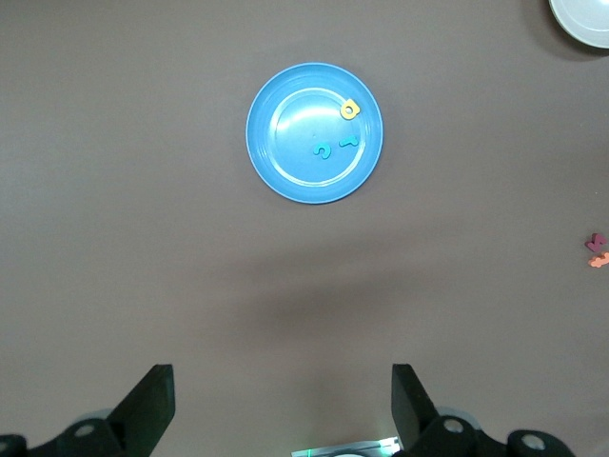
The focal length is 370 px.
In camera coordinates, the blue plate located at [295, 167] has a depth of 55.4 centimetres.
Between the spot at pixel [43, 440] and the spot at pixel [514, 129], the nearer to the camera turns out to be the spot at pixel [514, 129].
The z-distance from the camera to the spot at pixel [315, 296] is 60.2 centimetres.
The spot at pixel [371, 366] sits 62.4 centimetres from the camera.
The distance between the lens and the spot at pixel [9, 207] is 58.4 centimetres.
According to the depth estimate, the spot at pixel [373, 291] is 59.9 centimetres from the camera.
